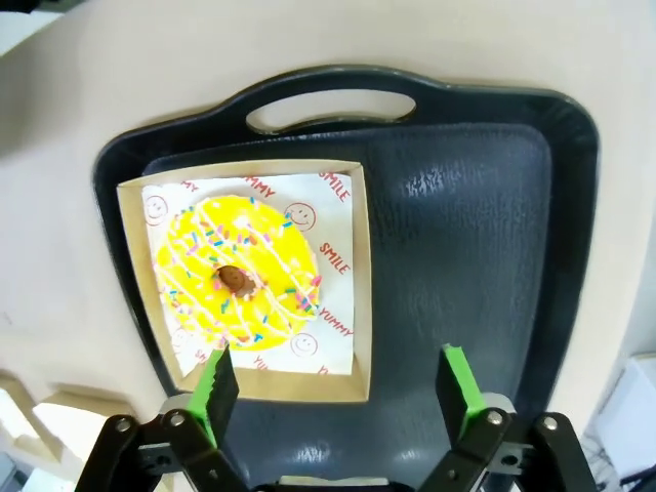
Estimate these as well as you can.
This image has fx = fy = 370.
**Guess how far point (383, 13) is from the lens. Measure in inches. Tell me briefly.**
Roughly 6.2 inches from the viewpoint.

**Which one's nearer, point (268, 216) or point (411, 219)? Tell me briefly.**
point (268, 216)

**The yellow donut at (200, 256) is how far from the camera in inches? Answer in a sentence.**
I'd say 7.3 inches.

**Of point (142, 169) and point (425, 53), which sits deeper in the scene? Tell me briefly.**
Probably point (142, 169).

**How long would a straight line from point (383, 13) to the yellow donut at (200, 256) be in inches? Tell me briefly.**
Around 6.1 inches.

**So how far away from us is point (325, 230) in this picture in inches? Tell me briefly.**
Estimated at 7.2 inches.

